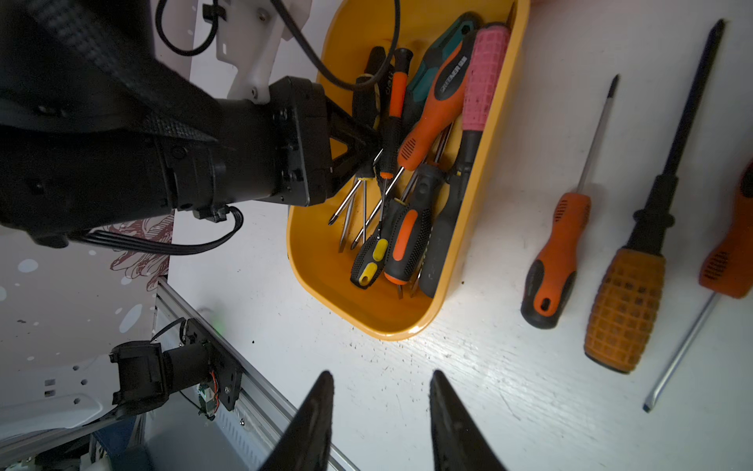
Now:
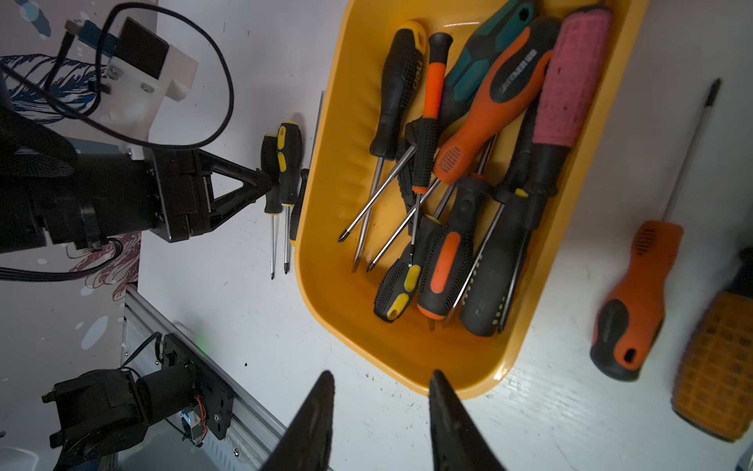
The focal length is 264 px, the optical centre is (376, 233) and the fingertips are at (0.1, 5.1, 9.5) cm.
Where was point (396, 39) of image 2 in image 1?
[372, 54]
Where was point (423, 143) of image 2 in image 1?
[390, 137]
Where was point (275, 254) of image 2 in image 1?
[280, 242]
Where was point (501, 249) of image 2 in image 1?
[445, 220]
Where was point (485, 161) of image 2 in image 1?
[441, 152]
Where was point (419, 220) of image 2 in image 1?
[387, 201]
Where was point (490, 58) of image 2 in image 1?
[438, 65]
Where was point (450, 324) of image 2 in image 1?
[416, 293]
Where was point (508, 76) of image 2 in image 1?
[446, 79]
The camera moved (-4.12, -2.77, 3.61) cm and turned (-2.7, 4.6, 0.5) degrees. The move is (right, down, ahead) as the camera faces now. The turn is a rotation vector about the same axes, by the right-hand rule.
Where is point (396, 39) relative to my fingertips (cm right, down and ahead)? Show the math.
In image 1: (372, 54)
Lens distortion: small
Without the rotation = (372, 54) rotated by (2.7, -4.6, -0.5) degrees = (349, 34)
Shift in x = 349 - 396 = -47 px
Pixels from centre = 349 - 376 = -27 px
Depth = (focal length * move right - pixels from centre * move ahead) / shift = (264 * (-4.12) - (-27) * 3.61) / (-47) = (-1087.68 - (-97.47)) / (-47) = -990.21 / (-47) = 21.1 cm
Right of the camera ~ 1.6 cm
Down from the camera ~ -14.5 cm
Offset = (right, down, depth) - fingertips = (1.6, -14.5, 21.1) - (0.1, 5.1, 9.5) = (1.5, -19.6, 11.6) cm
Between the fingers? no
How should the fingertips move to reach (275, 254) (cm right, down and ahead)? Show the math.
In image 1: (280, 242)
Lens distortion: small
Without the rotation = (280, 242) rotated by (2.7, -4.6, -0.5) degrees = (255, 231)
Shift in y = 231 - 254 = -23 px
Pixels from centre = 231 - 233 = -2 px
Depth = (focal length * move down - pixels from centre * move ahead) / shift = (264 * (-2.77) - (-2) * 3.61) / (-23) = (-731.28 - (-7.22)) / (-23) = -724.06 / (-23) = 31.5 cm
Right of the camera ~ -12.0 cm
Down from the camera ~ 2.3 cm
Offset = (right, down, depth) - fingertips = (-12.0, 2.3, 31.5) - (0.1, 5.1, 9.5) = (-12.1, -2.8, 22.0) cm
Between the fingers? no
